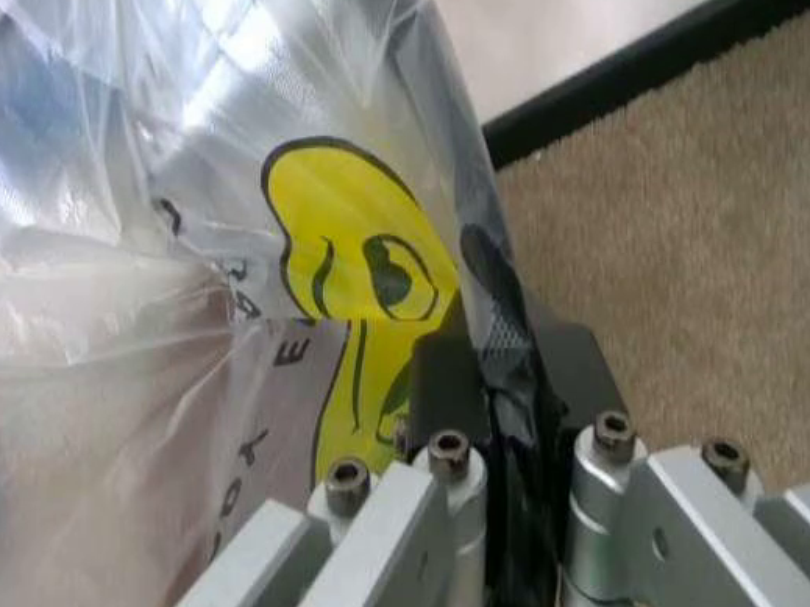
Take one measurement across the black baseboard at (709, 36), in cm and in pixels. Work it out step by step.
Actual size: about 4.2 cm
Opposite edges: (696, 10), (718, 53)
Size in the image = sqrt((718 - 696)^2 + (53 - 10)^2) = 48 px
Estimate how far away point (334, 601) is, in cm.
6.1
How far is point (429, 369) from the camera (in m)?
0.103
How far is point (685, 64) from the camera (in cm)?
44.9
